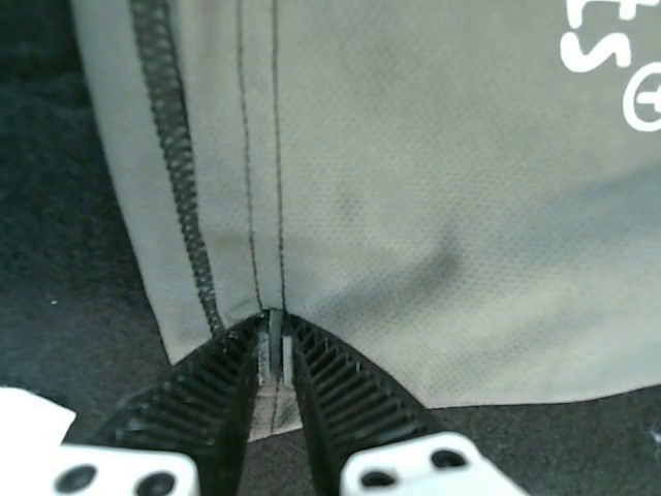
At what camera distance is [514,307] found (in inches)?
5.92

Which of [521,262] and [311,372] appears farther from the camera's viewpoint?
[521,262]

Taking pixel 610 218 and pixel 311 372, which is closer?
pixel 311 372

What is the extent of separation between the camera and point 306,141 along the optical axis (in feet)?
0.40

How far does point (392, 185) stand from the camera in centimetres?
13.1

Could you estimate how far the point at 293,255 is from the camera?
0.13 metres

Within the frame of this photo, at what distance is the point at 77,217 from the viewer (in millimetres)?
130

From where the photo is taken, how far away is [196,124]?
11.8 centimetres

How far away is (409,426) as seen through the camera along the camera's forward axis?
0.09m

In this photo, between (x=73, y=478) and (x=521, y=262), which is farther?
(x=521, y=262)

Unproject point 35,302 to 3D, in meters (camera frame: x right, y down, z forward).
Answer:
(-0.086, 0.016, 0.137)

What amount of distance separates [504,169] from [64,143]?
0.12 meters

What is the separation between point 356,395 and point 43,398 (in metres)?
0.11

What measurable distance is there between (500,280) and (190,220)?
0.310ft

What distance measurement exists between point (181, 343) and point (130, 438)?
0.06 metres

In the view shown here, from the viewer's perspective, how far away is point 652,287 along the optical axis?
0.519ft

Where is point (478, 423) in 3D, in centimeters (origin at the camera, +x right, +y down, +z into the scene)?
(5.7, 6.7, 18.0)
